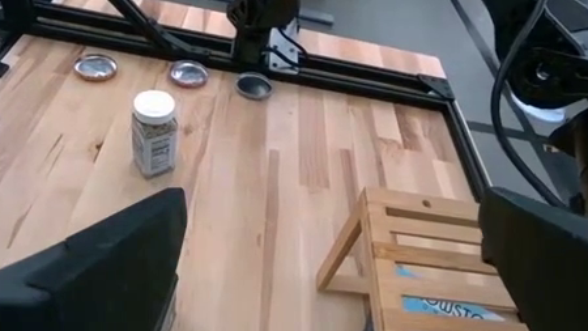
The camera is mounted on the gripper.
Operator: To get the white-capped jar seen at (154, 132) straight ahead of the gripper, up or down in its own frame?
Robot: In the gripper frame, the vertical direction toward the white-capped jar seen at (154, 132) is down.
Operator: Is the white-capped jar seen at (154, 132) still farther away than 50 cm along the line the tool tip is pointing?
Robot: no
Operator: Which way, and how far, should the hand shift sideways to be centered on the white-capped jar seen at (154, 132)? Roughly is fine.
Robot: For the white-capped jar seen at (154, 132): 16 cm to the left.
